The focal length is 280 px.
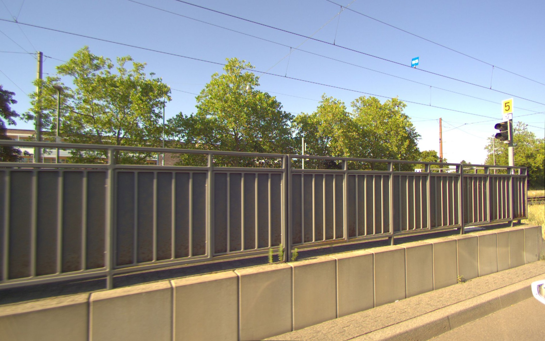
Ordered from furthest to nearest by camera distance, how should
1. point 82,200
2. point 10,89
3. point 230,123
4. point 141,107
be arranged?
point 10,89 → point 230,123 → point 141,107 → point 82,200

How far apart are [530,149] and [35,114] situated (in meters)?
81.4

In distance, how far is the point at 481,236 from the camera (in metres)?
3.96

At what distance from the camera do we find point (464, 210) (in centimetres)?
403

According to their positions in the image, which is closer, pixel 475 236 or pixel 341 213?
pixel 341 213

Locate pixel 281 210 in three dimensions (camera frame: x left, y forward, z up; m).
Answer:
(-0.06, 2.61, -0.34)

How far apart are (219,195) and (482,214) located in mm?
4171

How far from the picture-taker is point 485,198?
4.33 m

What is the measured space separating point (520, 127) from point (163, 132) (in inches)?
2846

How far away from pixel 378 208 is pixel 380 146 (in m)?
35.9

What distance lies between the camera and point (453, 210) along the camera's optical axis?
12.7 ft

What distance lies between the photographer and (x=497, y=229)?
4199mm

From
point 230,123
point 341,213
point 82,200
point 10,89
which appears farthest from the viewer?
point 10,89

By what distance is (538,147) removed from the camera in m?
67.6

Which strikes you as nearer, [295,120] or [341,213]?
[341,213]

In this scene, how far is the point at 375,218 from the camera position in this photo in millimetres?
3165

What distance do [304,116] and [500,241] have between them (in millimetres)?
33548

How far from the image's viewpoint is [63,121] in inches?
929

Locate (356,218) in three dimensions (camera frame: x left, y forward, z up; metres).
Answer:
(-0.90, 3.07, -0.49)

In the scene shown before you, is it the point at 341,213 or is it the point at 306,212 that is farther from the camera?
the point at 341,213

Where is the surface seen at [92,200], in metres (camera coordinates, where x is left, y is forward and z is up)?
(1.23, 1.89, -0.18)

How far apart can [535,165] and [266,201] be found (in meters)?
90.0

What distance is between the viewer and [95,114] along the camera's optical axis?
28.6m
